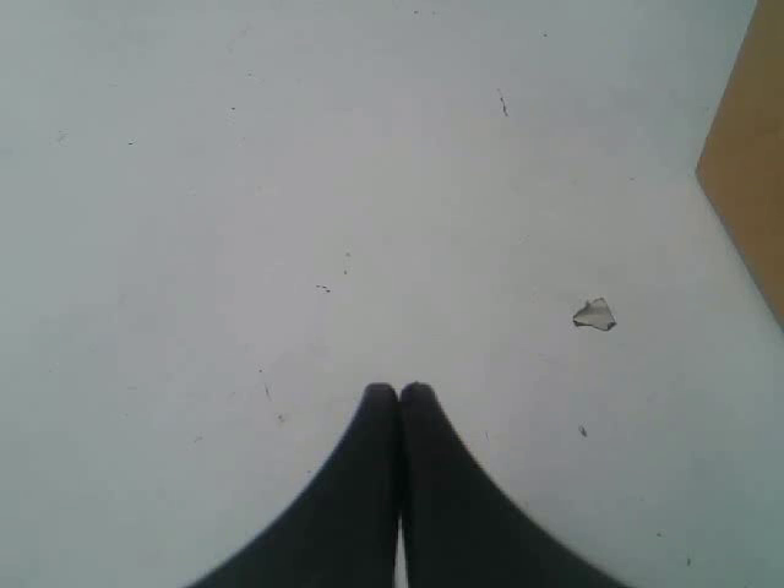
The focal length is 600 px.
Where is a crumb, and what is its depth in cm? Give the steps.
Location: (594, 314)
Edges: (575, 314), (613, 314)
Span in pixels = 613 - 575 = 38 px
Real span ≈ 1.9 cm
Depth = focal length × real span / span in pixels = 600 × 1.9 / 38 = 30.0 cm
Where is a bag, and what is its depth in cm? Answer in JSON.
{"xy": [750, 161], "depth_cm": 31.6}
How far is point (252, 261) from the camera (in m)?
0.347
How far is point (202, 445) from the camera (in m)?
0.261
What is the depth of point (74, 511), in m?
0.241
